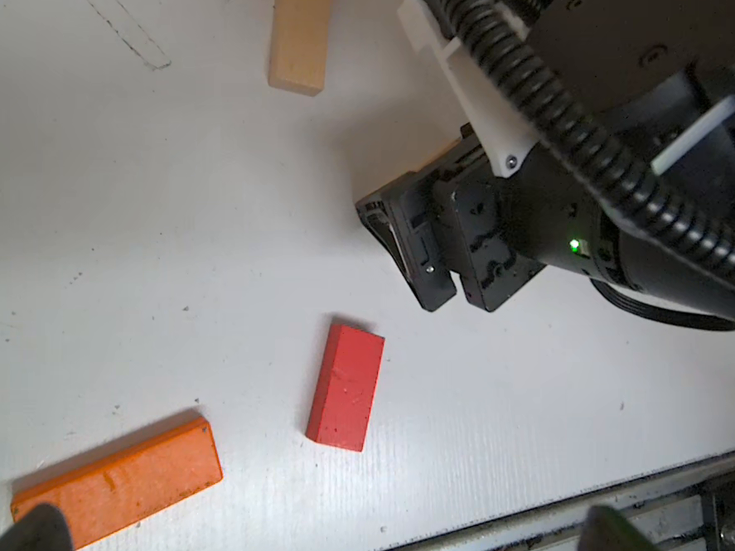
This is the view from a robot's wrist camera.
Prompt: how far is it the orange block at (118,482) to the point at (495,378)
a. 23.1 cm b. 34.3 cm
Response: a

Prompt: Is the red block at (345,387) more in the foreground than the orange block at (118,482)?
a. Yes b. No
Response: b

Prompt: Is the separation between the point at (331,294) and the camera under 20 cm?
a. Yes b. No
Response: b

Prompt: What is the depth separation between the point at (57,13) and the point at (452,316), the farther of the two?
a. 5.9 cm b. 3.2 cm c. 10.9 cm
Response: c

